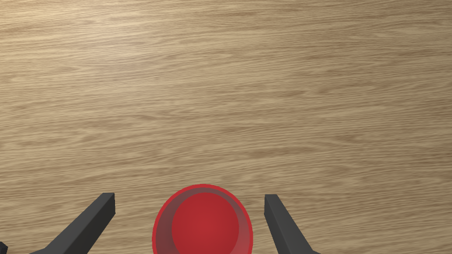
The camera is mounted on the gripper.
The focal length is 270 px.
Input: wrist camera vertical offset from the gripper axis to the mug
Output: Down 112 mm
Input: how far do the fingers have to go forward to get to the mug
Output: 175 mm
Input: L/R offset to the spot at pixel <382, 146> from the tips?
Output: Right 229 mm
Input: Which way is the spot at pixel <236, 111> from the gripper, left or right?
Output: Right
